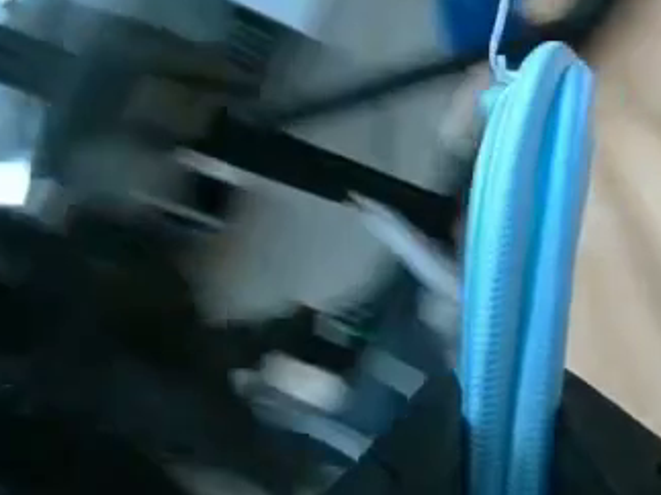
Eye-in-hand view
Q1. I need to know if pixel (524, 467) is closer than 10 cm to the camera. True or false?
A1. true

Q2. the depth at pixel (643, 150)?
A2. about 43.0 cm

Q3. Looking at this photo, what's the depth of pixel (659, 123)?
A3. about 42.2 cm

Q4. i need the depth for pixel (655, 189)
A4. about 40.6 cm

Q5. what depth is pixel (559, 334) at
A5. about 8.5 cm

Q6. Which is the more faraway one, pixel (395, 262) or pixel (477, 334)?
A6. pixel (395, 262)

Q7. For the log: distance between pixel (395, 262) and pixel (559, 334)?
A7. about 70.0 cm

